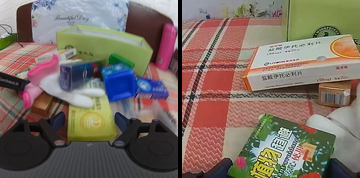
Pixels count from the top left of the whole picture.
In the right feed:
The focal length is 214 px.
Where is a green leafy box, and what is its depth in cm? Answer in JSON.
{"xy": [283, 162], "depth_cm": 13.6}
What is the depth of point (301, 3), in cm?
20.8
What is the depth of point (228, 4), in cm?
36.5
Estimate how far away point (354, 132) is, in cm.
15.5
